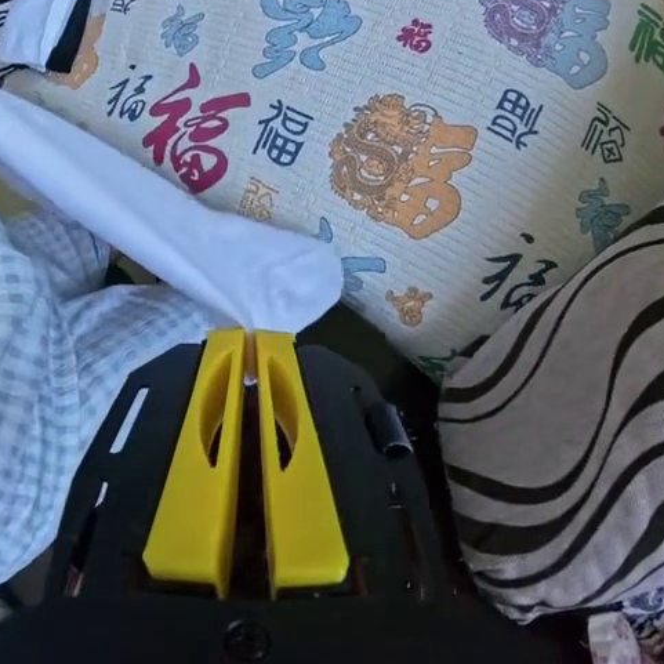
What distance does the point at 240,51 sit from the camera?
42.3 cm

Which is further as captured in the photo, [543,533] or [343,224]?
[343,224]

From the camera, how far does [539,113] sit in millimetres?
375

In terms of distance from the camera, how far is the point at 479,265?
17.17 inches

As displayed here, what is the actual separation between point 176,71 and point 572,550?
0.70 m

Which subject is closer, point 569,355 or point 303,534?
point 303,534

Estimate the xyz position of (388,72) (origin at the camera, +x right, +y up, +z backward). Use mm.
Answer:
(77, 298, -398)

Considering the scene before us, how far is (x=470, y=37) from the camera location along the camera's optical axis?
36.3 centimetres

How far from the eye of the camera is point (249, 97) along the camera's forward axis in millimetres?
439

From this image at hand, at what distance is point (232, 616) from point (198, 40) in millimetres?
606

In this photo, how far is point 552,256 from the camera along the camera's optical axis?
0.41 meters

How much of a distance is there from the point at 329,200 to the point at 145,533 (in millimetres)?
443

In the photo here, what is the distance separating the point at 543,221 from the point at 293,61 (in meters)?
0.35

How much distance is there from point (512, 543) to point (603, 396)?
14.3 centimetres

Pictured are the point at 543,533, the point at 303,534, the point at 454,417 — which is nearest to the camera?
the point at 303,534

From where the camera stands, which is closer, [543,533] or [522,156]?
[543,533]

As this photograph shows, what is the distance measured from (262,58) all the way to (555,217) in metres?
0.40

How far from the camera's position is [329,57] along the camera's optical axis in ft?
1.33

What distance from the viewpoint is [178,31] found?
0.43 metres

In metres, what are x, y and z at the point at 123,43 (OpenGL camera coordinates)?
(-0.301, 0.458, -0.450)

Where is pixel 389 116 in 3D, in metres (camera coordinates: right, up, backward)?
(0.074, 0.245, -0.413)

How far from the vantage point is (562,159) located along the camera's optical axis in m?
0.39

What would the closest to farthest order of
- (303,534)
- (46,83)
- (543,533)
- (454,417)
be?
(303,534)
(543,533)
(454,417)
(46,83)
